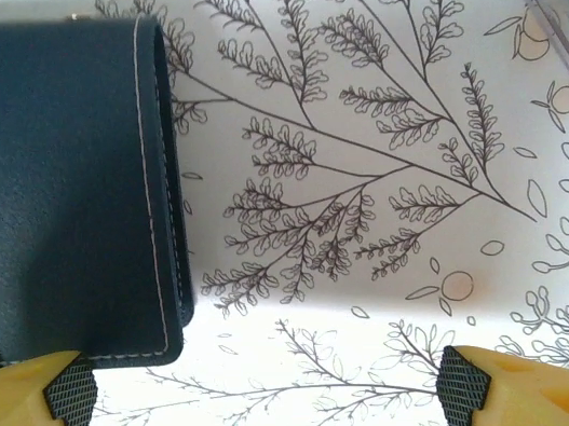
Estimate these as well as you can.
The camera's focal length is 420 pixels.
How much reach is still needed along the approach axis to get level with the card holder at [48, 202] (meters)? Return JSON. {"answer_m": 0.008}
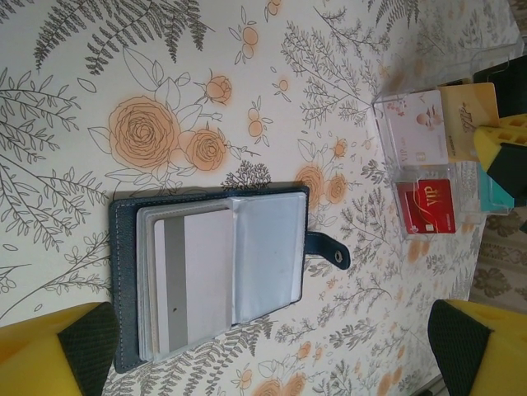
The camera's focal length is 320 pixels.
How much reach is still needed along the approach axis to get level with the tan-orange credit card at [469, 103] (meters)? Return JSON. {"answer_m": 0.240}
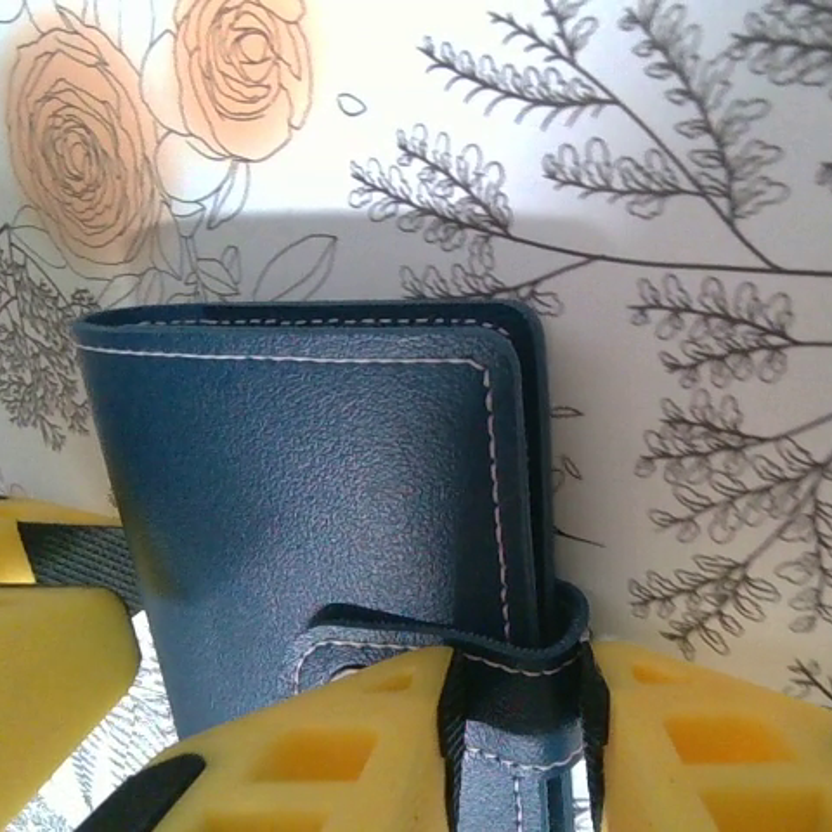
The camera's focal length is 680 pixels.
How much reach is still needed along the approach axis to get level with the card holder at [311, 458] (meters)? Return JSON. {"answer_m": 0.012}
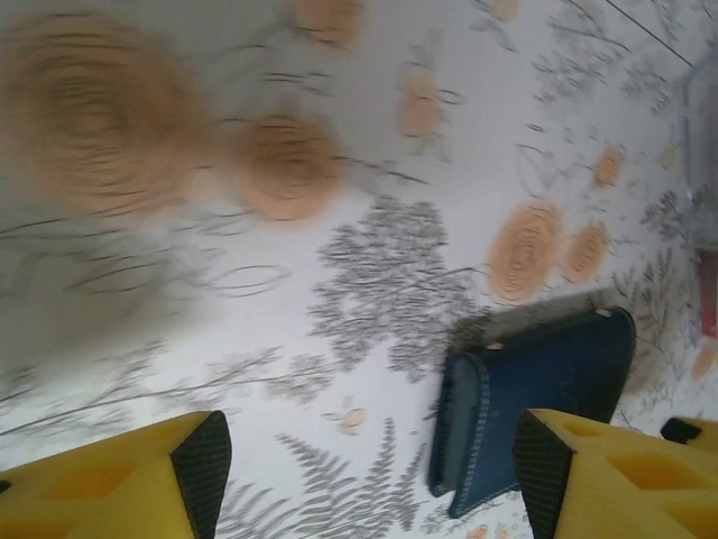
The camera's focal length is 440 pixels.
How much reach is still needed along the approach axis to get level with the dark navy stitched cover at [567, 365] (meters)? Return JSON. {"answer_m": 0.079}
